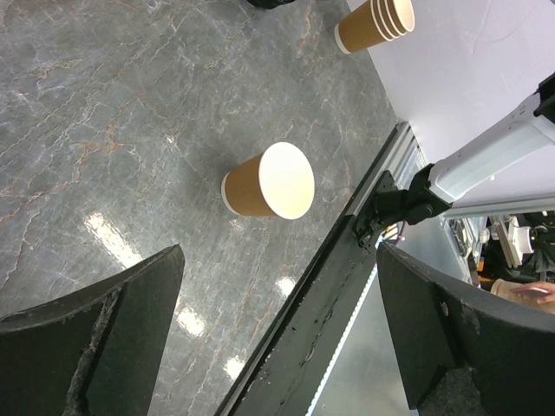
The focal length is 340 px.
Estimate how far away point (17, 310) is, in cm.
27.4
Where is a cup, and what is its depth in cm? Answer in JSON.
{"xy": [272, 185], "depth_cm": 37.0}
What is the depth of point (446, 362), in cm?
8.6
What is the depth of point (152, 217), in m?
0.363
